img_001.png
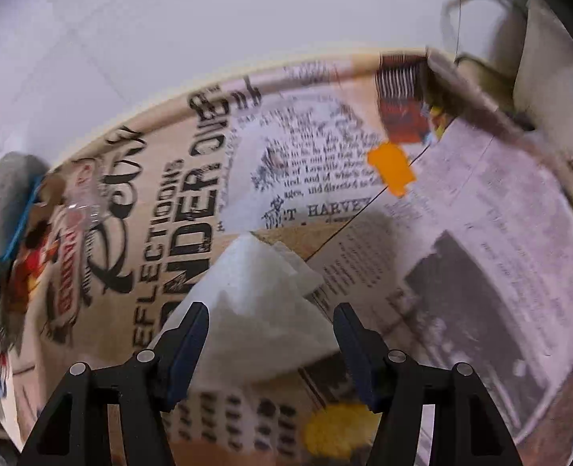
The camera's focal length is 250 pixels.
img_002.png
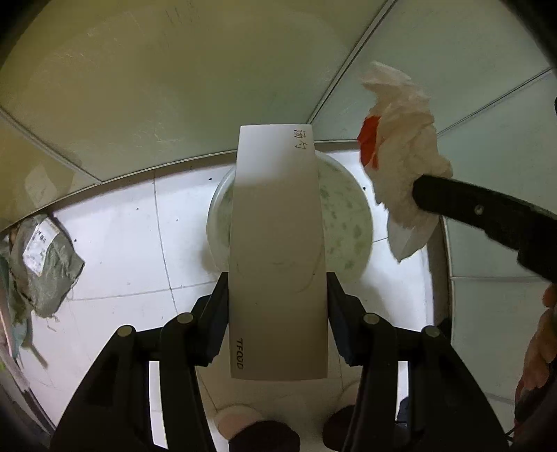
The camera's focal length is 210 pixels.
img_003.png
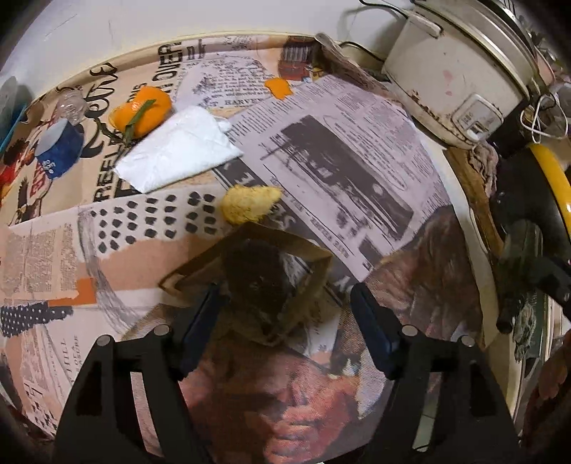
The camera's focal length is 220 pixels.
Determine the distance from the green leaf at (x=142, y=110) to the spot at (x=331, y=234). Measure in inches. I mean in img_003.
8.5
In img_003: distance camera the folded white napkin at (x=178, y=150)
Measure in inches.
6.7
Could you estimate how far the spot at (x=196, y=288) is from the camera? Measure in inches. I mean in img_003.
5.9
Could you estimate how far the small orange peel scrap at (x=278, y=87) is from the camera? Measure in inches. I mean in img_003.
10.0
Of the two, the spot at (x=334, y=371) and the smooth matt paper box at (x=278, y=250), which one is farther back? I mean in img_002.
spot at (x=334, y=371)
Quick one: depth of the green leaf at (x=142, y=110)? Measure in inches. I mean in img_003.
6.1
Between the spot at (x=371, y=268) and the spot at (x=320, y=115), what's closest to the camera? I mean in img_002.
spot at (x=320, y=115)
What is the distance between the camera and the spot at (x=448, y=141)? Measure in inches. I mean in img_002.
13.5
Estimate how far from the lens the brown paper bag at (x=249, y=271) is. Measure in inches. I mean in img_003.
6.4
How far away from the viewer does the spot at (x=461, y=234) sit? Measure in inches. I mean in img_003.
8.9
